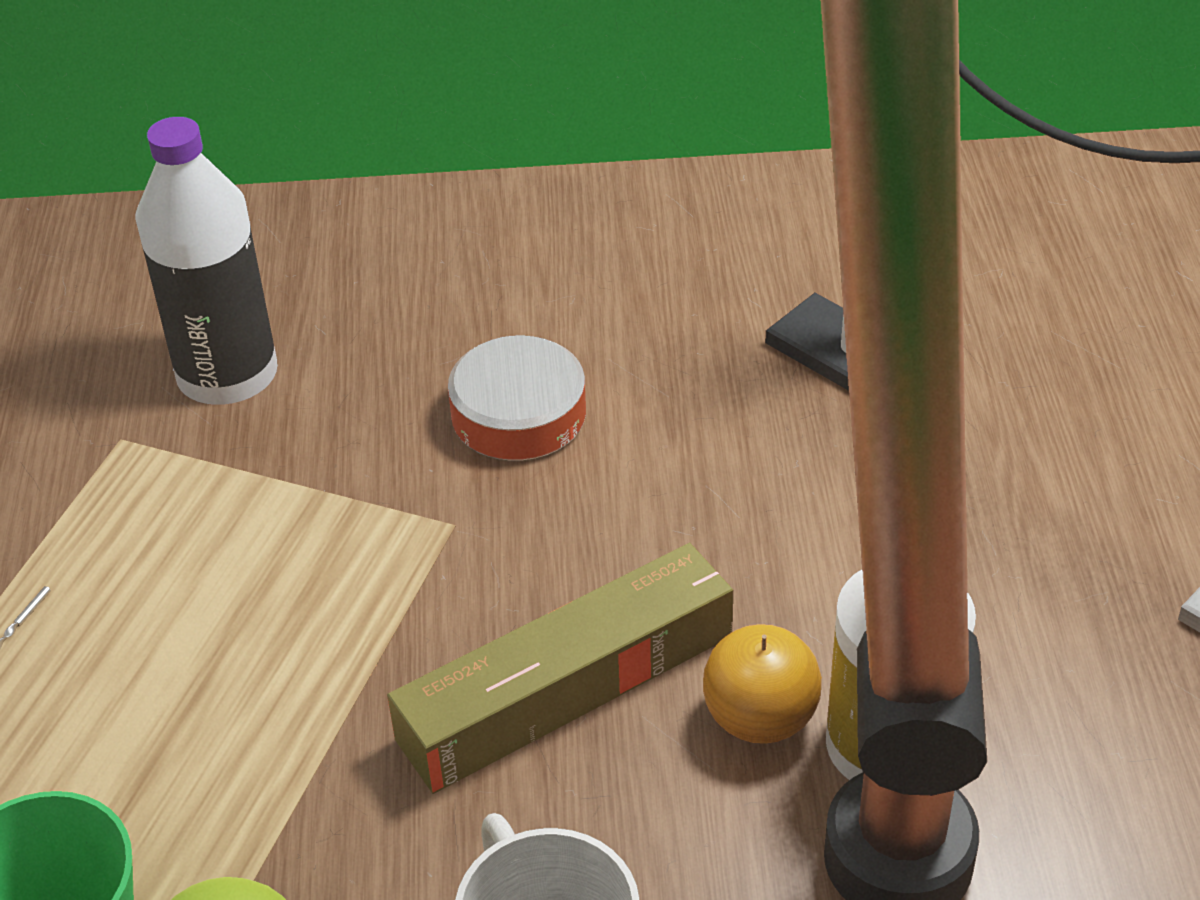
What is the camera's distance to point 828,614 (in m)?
1.105

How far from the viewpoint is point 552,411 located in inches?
46.46

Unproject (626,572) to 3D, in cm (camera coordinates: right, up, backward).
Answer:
(1.5, -7.1, -113.2)

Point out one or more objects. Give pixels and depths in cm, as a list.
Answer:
- can (517, 398): 118.8 cm

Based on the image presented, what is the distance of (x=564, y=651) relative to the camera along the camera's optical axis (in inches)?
40.86

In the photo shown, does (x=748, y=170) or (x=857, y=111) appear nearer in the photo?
(x=857, y=111)

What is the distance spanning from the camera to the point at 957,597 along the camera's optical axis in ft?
2.695

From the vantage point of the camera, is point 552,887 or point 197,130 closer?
point 552,887

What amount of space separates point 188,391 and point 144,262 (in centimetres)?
14.9

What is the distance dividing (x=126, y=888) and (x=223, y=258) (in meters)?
0.415

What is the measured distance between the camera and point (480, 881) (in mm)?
886

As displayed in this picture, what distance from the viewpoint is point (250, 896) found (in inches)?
35.61

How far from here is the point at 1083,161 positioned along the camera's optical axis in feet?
4.586

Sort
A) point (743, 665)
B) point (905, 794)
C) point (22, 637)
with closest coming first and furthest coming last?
point (905, 794) → point (743, 665) → point (22, 637)

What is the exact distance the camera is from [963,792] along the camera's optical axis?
1016 millimetres

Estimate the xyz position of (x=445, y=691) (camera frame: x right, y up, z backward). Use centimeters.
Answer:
(-8.1, -12.7, -102.1)

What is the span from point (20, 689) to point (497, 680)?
0.904 ft

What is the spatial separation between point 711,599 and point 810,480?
0.151 meters
